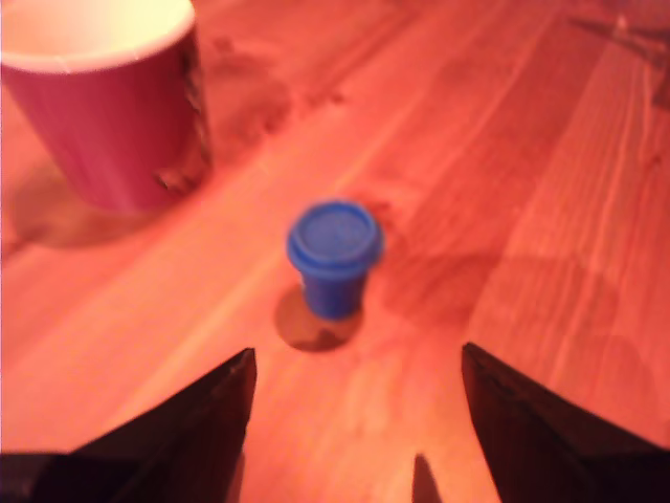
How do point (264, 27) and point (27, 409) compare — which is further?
point (264, 27)

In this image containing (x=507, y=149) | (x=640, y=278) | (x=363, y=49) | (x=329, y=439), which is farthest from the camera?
(x=363, y=49)

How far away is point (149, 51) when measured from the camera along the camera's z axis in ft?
0.574

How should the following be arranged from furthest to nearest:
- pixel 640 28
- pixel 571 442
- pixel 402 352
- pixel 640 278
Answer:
pixel 640 28 → pixel 640 278 → pixel 402 352 → pixel 571 442

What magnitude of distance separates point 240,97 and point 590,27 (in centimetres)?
28.8

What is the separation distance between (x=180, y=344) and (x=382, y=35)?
28.5 centimetres

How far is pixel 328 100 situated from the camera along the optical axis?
30.0 cm

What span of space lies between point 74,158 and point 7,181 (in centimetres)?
7.1

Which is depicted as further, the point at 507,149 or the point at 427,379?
the point at 507,149

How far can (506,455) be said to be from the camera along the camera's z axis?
0.098m

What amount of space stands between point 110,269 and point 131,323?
0.032 meters

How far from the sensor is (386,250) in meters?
0.218

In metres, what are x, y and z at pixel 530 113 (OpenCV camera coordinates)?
(0.119, -0.088, 0.295)

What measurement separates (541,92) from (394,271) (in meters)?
0.187

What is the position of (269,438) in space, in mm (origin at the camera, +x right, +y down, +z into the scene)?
(-23, 62, 161)

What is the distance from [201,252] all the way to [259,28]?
22.6cm

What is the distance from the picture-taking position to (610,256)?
219 millimetres

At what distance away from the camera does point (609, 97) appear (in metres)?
0.309

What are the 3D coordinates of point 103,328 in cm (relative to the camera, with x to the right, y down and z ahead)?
(-9.2, 2.9, 18.7)

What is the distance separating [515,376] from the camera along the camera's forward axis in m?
0.105

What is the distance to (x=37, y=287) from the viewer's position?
0.652ft

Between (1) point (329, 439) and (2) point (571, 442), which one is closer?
(2) point (571, 442)

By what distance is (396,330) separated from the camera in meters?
0.190
